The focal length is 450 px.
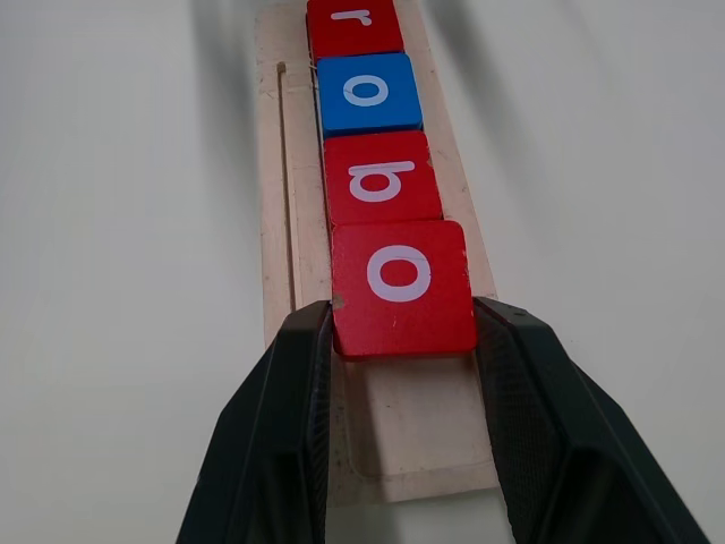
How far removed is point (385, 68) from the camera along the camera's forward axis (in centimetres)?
13.1

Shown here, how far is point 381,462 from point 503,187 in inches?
3.37

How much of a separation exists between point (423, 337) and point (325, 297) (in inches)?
1.17

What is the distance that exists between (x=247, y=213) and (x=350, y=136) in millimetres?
37

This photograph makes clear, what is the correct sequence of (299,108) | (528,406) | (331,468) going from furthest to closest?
(299,108) → (331,468) → (528,406)

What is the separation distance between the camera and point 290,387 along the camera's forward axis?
0.221 feet

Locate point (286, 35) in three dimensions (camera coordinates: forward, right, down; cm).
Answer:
(14.6, -2.3, -7.7)

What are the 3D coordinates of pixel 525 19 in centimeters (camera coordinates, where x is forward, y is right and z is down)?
(16.3, 6.2, -9.3)

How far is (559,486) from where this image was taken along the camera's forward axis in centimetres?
6.1

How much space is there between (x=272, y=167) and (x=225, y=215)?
2.0 cm

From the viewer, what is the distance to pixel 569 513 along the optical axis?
0.205 ft

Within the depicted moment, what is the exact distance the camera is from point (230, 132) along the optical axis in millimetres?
144

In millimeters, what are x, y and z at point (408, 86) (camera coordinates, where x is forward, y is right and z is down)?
(128, 15, -53)

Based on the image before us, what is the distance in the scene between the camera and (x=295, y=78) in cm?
13.8

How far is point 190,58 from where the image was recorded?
0.516ft

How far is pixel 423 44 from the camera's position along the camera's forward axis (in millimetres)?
144

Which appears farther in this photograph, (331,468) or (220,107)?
(220,107)

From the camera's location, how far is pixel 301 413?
63 mm

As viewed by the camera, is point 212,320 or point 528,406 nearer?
point 528,406

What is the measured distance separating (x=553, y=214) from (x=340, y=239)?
69mm

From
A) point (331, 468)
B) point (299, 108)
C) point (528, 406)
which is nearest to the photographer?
point (528, 406)

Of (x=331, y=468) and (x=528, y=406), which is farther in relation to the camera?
(x=331, y=468)
